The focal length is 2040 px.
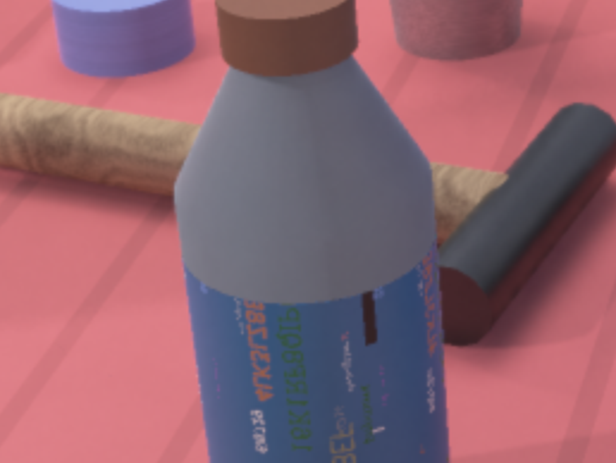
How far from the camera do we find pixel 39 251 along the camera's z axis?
25.79 inches

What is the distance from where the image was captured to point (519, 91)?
0.73m

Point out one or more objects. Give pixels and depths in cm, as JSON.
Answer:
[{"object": "hammer", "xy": [154, 151], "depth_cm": 66.5}, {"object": "bottle", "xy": [316, 311], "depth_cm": 44.1}, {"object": "cylinder", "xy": [122, 17], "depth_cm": 75.5}]

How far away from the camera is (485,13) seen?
29.38 inches

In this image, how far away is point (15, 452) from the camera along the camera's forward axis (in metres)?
0.56

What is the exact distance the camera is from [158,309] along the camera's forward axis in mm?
618
